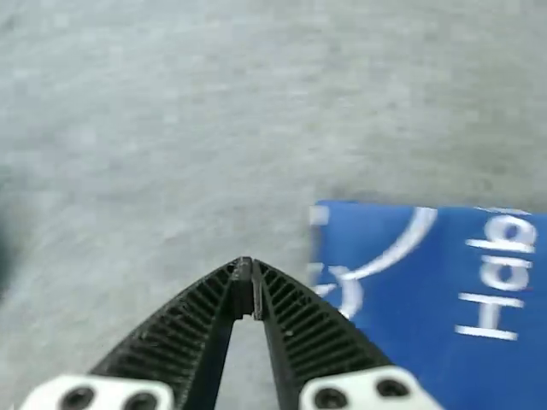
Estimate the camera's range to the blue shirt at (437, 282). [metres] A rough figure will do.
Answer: 0.17
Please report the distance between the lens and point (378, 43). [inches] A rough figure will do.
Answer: 7
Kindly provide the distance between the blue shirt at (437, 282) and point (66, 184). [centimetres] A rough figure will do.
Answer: 18
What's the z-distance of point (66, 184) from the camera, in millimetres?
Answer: 186
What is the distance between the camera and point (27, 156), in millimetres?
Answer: 188
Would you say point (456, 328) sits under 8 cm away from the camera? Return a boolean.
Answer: False
